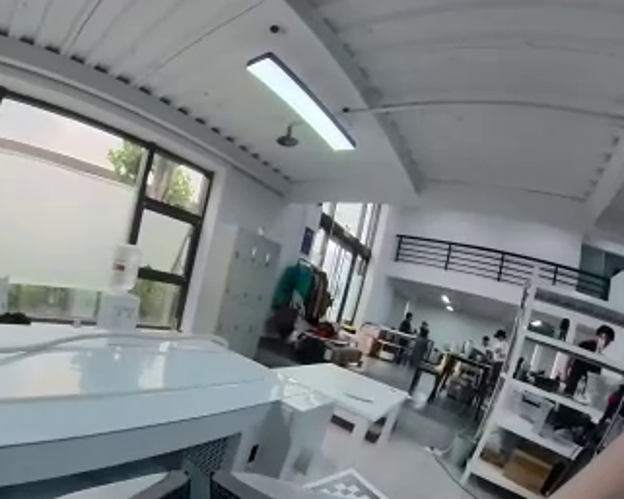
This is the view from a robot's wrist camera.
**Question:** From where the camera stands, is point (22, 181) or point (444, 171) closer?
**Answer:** point (22, 181)

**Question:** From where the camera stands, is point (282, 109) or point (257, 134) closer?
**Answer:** point (282, 109)

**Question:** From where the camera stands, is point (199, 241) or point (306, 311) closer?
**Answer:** point (199, 241)

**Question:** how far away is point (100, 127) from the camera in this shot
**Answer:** around 2.6 m

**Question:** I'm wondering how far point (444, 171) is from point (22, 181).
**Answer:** around 4.3 m

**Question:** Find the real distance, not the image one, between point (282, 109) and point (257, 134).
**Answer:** around 0.6 m

